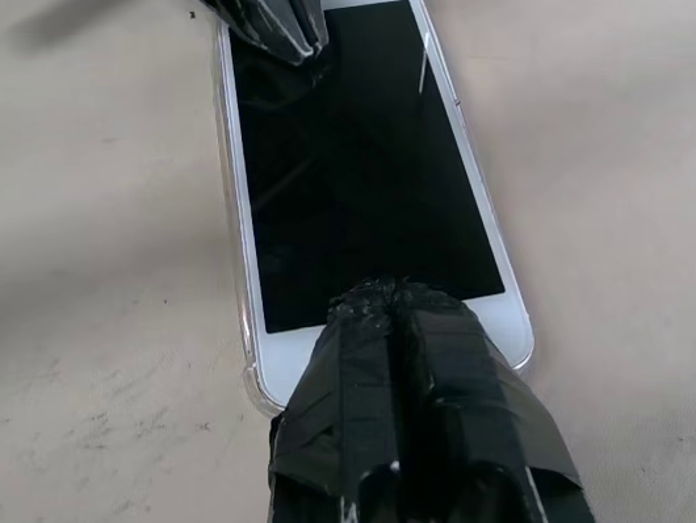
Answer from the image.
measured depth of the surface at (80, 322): 0.103 meters
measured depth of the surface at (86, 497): 0.093 meters
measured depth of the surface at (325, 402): 0.062 meters
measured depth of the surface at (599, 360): 0.099 meters
